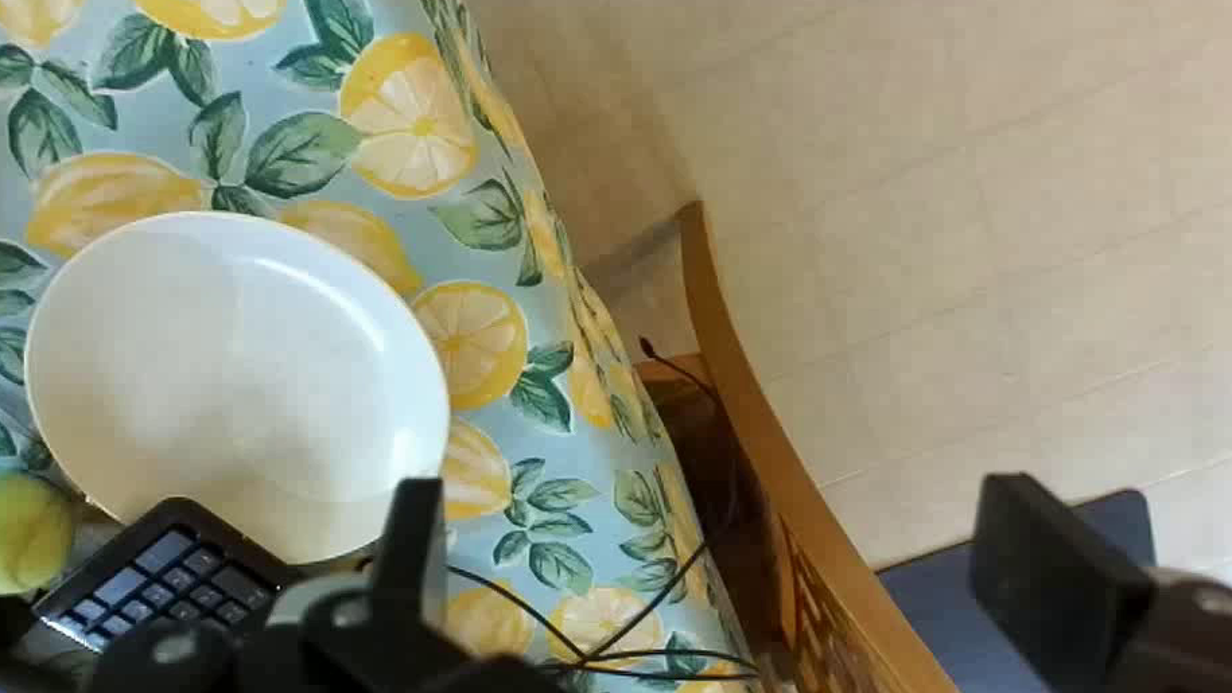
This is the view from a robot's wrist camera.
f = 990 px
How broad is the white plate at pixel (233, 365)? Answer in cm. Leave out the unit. 21.8
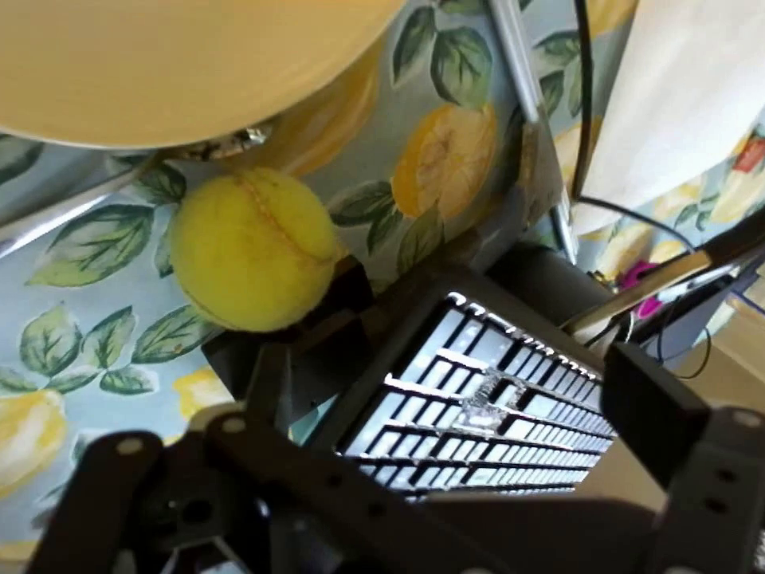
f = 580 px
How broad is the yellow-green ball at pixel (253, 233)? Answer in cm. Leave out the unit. 6.2
